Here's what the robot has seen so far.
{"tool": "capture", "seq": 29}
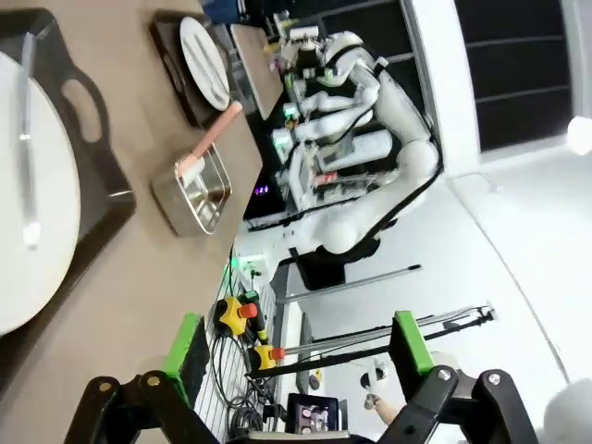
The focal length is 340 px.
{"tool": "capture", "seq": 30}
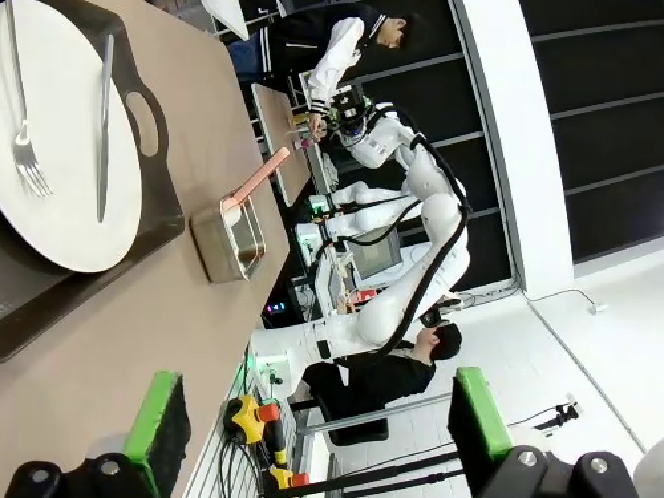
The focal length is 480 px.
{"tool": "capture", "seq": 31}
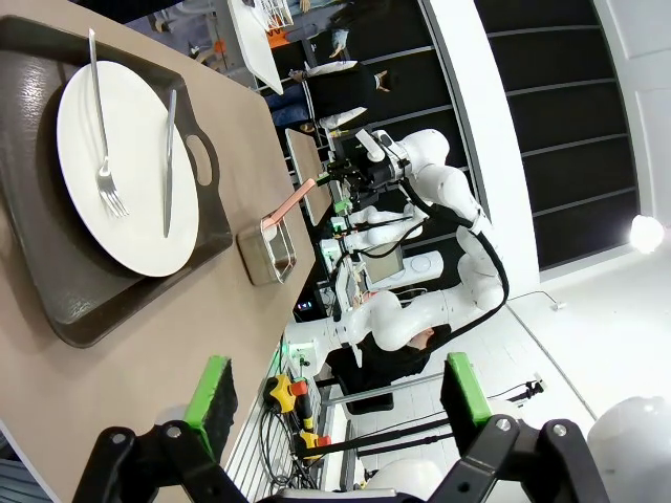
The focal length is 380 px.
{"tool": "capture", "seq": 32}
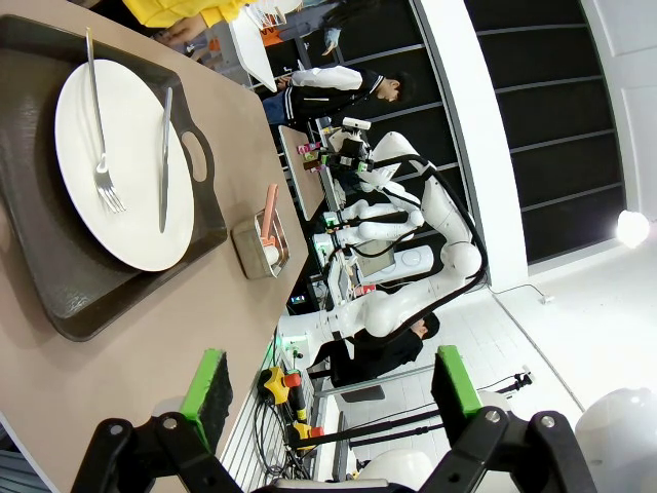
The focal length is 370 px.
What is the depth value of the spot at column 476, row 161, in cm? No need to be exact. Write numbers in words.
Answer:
Four hundred thirty-six centimetres.
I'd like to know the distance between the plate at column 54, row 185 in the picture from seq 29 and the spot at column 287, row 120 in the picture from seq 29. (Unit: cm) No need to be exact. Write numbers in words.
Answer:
Two hundred thirty centimetres.
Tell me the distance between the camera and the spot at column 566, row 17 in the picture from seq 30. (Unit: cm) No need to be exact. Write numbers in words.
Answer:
Four hundred two centimetres.
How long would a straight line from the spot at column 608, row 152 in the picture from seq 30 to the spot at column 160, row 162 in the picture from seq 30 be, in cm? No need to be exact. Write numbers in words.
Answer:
Five hundred two centimetres.
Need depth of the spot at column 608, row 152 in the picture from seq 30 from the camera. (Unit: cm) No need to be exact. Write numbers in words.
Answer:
Four hundred forty centimetres.
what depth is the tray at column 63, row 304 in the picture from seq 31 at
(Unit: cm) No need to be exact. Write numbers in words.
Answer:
Twenty-six centimetres.
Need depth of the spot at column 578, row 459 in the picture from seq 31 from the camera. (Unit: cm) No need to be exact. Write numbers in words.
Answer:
Eight centimetres.
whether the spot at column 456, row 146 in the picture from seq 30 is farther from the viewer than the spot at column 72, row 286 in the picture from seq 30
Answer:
Yes.
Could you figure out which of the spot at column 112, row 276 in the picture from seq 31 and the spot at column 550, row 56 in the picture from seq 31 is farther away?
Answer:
The spot at column 550, row 56 in the picture from seq 31.
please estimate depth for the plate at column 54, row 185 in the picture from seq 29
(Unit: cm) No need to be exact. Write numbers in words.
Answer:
Twenty-seven centimetres.
